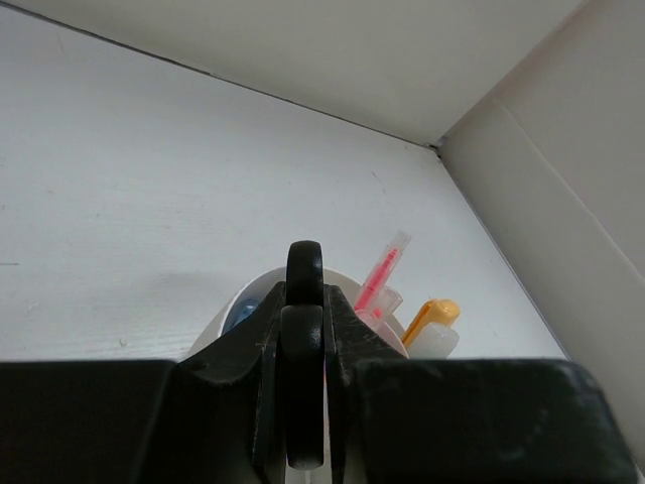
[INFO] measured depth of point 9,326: 21.8 cm
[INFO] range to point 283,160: 47.2 cm
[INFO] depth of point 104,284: 26.3 cm
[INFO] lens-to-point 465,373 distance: 3.3 cm
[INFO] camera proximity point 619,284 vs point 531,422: point 531,422
